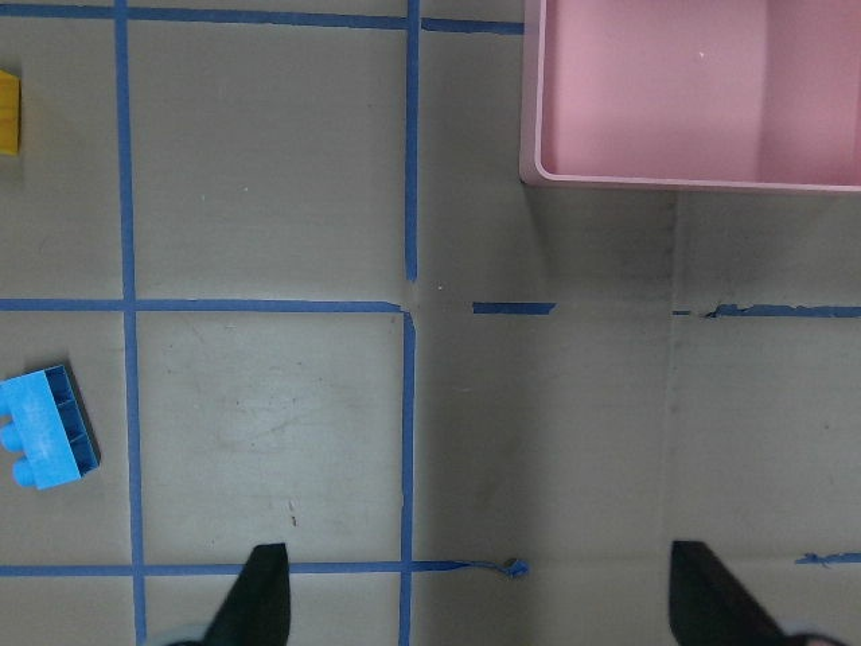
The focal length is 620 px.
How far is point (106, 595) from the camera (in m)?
0.56
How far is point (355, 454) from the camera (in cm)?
56.0
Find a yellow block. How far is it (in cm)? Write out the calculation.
Pixel: (10, 86)
Edges: (10, 74), (10, 154)
Size in the image = 154 − 74 = 80 px
True size ≈ 6.2 cm
Depth = focal length × true size / size in the image = 620 × 6.2 / 80 = 48.0 cm
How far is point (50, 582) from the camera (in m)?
0.55
